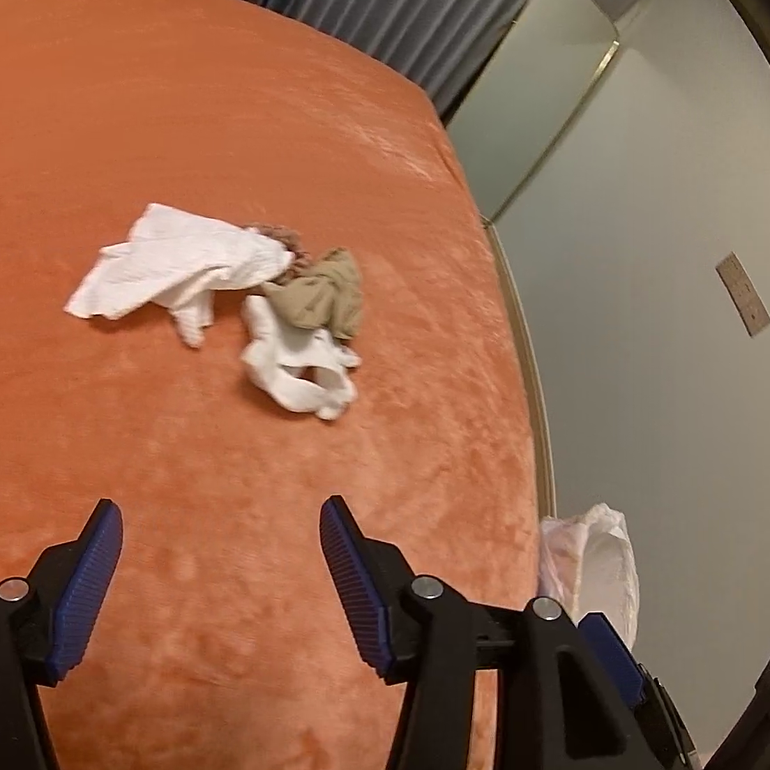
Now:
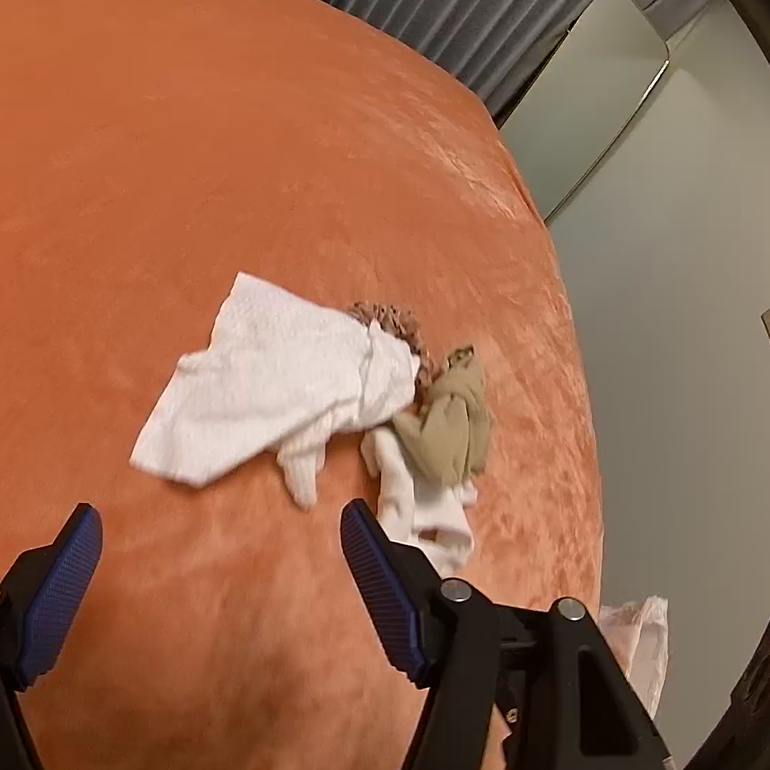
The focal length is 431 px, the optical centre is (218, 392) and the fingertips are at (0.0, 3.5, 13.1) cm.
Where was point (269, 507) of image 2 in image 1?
[167, 346]
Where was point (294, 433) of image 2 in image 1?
[178, 287]
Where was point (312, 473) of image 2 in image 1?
[196, 321]
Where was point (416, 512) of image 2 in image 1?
[283, 349]
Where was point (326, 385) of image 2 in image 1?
[202, 257]
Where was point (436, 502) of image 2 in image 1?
[304, 347]
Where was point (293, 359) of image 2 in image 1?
[179, 243]
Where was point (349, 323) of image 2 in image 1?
[227, 226]
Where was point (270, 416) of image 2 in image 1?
[162, 276]
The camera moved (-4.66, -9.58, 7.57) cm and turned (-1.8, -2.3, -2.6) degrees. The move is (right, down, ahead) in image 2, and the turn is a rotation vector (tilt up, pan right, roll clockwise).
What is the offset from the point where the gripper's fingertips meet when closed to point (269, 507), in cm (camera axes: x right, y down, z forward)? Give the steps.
Match in image 1: (167, 346)
Lens distortion: small
With the camera's turn undone = (167, 346) rotated by (1.8, 2.3, 2.6) degrees = (187, 331)
Parallax in y = 331 - 507 = -176 px
Pixels from centre = 331 - 392 = -61 px
Depth = (focal length * move down - pixels from centre * move ahead) / parallax = (431 * (-9.58) - (-61) * 7.57) / (-176) = (-4128.98 - (-461.77)) / (-176) = -3667.21 / (-176) = 20.8 cm
Right of the camera = (x - centre x) * depth / focal length = (269 - 218) * 20.8 / 431 = 2.5 cm
Down from the camera = (y - centre y) * depth / focal length = (507 - 392) * 20.8 / 431 = 5.5 cm
Offset = (right, down, depth) - fingertips = (2.5, 5.5, 20.8) - (0.0, 3.5, 13.1) = (2.5, 2.0, 7.7) cm
Would closing now pinch that exact spot? no
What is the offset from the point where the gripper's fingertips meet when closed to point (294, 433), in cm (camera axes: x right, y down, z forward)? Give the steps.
Match in image 1: (178, 287)
Lens distortion: small
With the camera's turn undone = (178, 287) rotated by (1.8, 2.3, 2.6) degrees = (200, 272)
Parallax in y = 272 - 433 = -161 px
Pixels from centre = 272 - 392 = -120 px
Depth = (focal length * move down - pixels from centre * move ahead) / parallax = (431 * (-9.58) - (-120) * 7.57) / (-161) = (-4128.98 - (-908.4)) / (-161) = -3220.58 / (-161) = 20.0 cm
Right of the camera = (x - centre x) * depth / focal length = (294 - 218) * 20.0 / 431 = 3.5 cm
Down from the camera = (y - centre y) * depth / focal length = (433 - 392) * 20.0 / 431 = 1.9 cm
Offset = (right, down, depth) - fingertips = (3.5, 1.9, 20.0) - (0.0, 3.5, 13.1) = (3.5, -1.6, 6.9) cm
Would closing now pinch that exact spot? no
